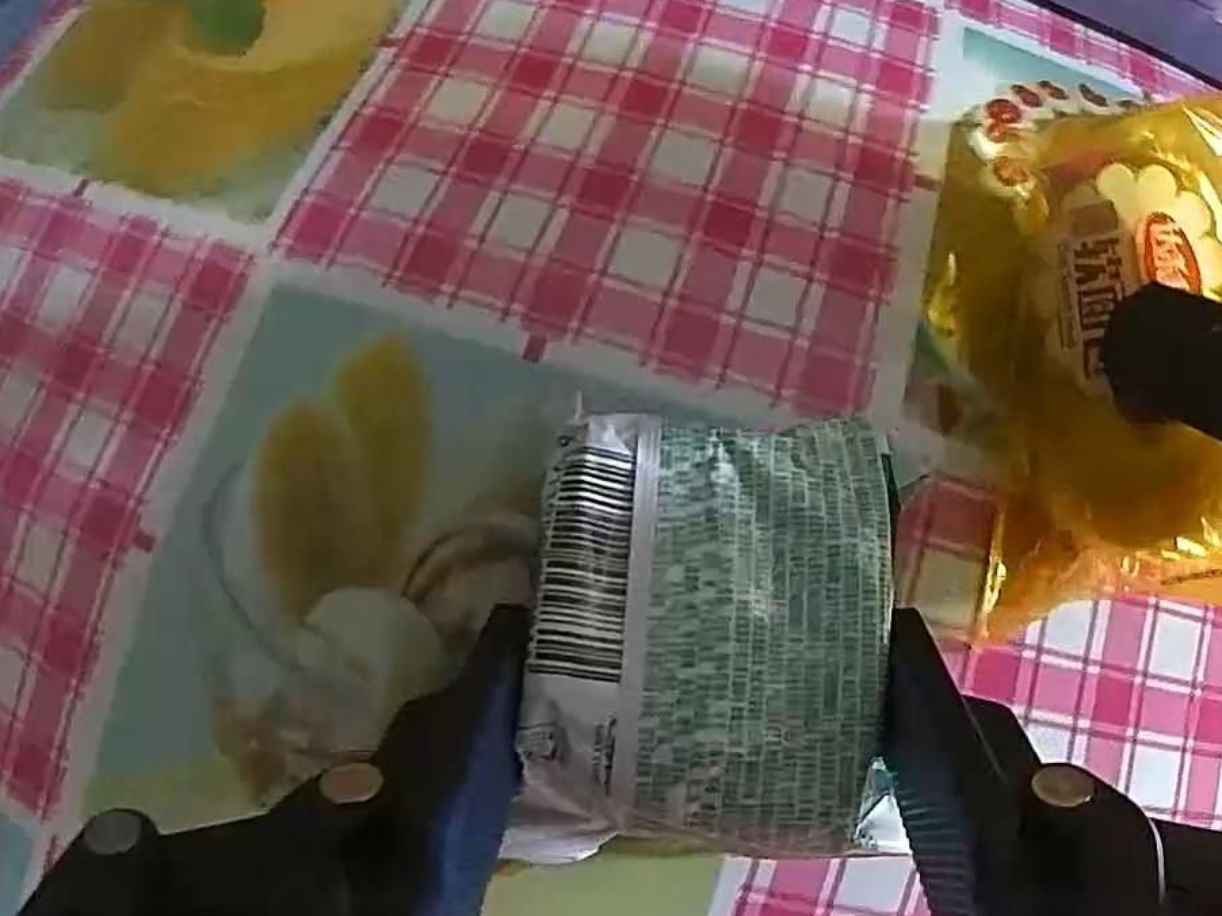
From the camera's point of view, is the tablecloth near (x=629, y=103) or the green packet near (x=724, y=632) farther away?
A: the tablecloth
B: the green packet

A

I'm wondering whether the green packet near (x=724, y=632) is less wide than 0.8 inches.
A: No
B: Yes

A

